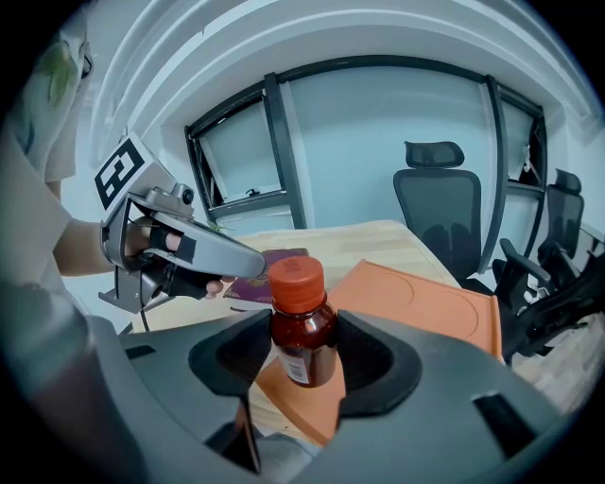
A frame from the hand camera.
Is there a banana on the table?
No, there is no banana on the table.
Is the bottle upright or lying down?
upright
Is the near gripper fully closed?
No, its jaws are held apart by the bottle between them.
Checking: how far is the small brown bottle at pixel (303, 334) from my camera right now (mm)? Number only.
74
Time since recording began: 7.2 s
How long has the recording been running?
The recording has been running for 7.2 s.
